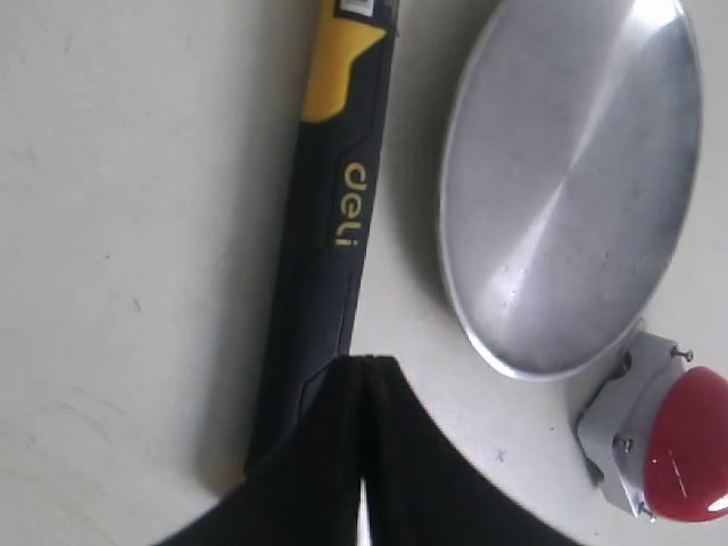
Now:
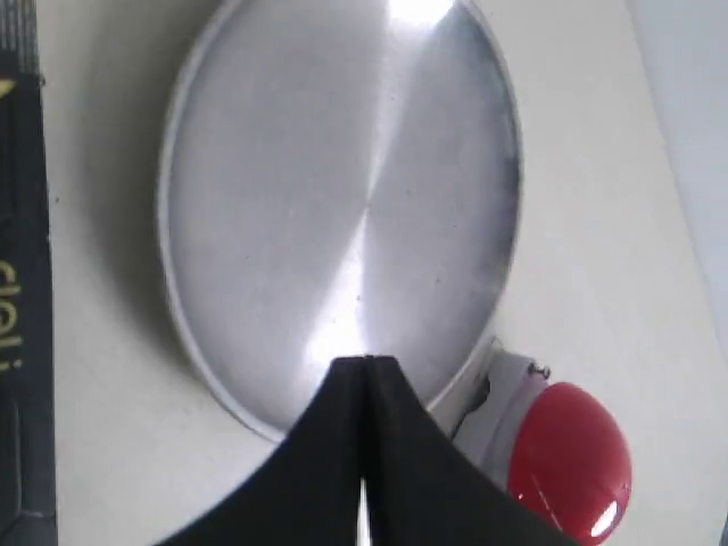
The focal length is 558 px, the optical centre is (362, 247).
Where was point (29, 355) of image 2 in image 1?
[361, 239]
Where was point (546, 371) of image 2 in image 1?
[690, 354]
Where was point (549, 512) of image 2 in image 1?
[678, 479]
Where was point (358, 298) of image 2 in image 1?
[546, 255]
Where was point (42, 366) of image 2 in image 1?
[363, 249]
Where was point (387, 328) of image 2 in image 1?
[562, 286]
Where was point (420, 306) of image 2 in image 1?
[590, 274]
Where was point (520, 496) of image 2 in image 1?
[653, 461]
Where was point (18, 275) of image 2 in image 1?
[366, 176]
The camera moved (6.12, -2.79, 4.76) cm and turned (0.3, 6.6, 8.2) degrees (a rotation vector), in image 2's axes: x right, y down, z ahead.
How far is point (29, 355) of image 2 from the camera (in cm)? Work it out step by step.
Same point in image 1: (361, 239)
Lens distortion: small
With the camera's turn undone = (361, 239) rotated by (-0.3, -6.6, -8.2) degrees = (296, 247)
Shift in x = 296 - 29 = 267 px
Pixels from centre = 296 - 362 = -66 px
Depth = (focal length × move right - pixels from centre × move ahead) / shift = (558 × 6.12 - (-66) × 4.76) / 267 = (3414.96 - (-314.16)) / 267 = 3729.12 / 267 = 14.0 cm
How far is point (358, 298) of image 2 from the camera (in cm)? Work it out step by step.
Same point in image 1: (546, 255)
Lens distortion: small
With the camera's turn undone = (546, 255) rotated by (-0.3, -6.6, -8.2) degrees = (477, 237)
Shift in x = 477 - 358 = 119 px
Pixels from centre = 477 - 362 = 115 px
Depth = (focal length × move right - pixels from centre × move ahead) / shift = (558 × 6.12 - 115 × 4.76) / 119 = (3414.96 - 547.4) / 119 = 2867.56 / 119 = 24.1 cm
